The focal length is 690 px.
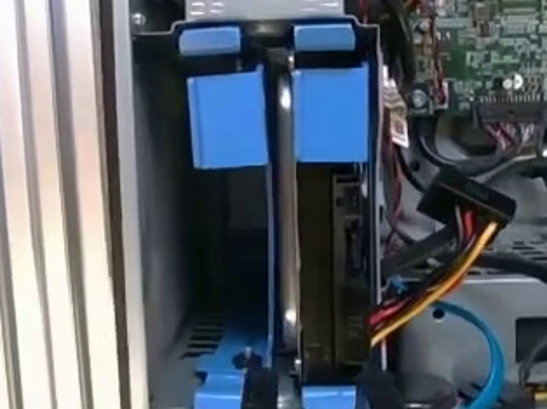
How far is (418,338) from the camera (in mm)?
259

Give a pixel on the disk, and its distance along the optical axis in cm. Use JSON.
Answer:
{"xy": [337, 282], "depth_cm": 20.4}

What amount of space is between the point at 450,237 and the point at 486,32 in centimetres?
15.8

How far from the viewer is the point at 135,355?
193mm

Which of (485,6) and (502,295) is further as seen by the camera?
(485,6)

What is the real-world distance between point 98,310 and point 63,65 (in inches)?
5.18

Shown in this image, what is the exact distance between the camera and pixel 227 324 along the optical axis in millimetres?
285

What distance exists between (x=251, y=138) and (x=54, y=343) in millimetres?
231

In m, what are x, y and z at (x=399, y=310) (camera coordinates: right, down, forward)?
(0.036, 0.031, 0.199)

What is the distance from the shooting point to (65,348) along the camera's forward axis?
0.374 metres

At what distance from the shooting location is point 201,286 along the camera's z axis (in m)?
0.335

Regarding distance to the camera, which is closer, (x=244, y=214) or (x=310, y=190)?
(x=310, y=190)

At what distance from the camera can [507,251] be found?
1.038ft

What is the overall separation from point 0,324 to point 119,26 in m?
0.246

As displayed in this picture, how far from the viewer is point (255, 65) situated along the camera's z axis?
0.656 ft

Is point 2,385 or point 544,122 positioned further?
point 2,385

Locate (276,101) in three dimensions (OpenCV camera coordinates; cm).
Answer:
(0.1, -3.0, 20.1)

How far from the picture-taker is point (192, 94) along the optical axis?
19.3 centimetres
